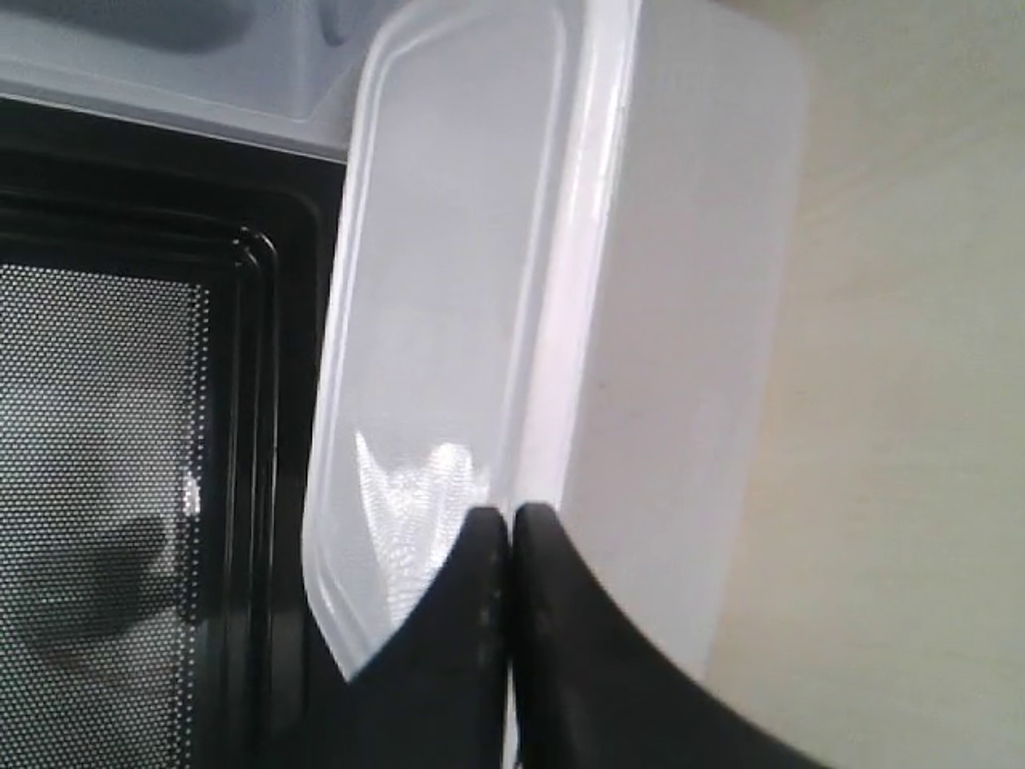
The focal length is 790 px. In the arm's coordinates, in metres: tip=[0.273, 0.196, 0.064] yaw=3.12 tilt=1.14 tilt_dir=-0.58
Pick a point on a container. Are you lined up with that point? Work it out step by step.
Container: at (545, 306)
Spot straight below the gripper: (839, 547)
Offset right in the picture: about -0.015 m
Offset up in the picture: about 0.044 m
Picture right, in the arm's axes = (cos(yaw), sin(yaw)) = (cos(3.12), sin(3.12)) = (-1.000, 0.022)
Picture up, in the arm's axes = (-sin(yaw), cos(yaw)) = (-0.022, -1.000)
Move = offset right * picture right + offset up * picture up = -0.015 * (-1.000, 0.022) + 0.044 * (-0.022, -1.000) = (0.014, -0.044) m
Goal = tip + move = (0.273, 0.196) + (0.014, -0.044) = (0.287, 0.152) m
Distance to move = sqrt(0.014^2 + (-0.044)^2) = 0.046 m
Lined up (within 0.02 m)? 0.046 >= 0.02, so no
